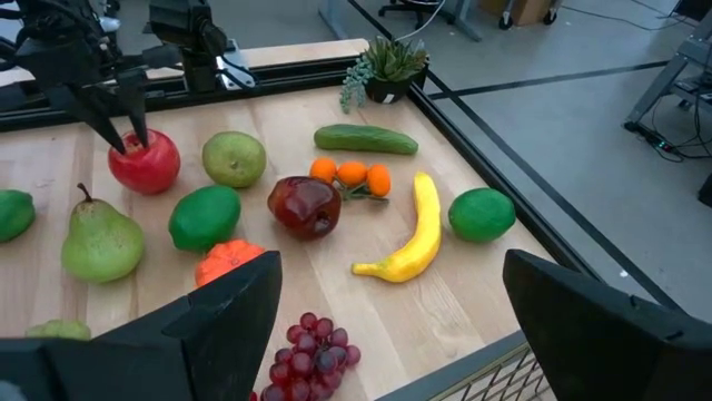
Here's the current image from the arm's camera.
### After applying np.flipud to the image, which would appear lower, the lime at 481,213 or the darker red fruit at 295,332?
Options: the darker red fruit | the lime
the lime

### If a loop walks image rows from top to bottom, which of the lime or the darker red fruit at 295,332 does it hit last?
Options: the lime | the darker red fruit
the darker red fruit

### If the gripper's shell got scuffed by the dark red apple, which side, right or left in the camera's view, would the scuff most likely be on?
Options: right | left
left

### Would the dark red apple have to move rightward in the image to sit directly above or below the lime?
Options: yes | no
yes

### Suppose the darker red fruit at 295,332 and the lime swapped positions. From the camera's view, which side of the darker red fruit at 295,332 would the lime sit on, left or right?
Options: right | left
left

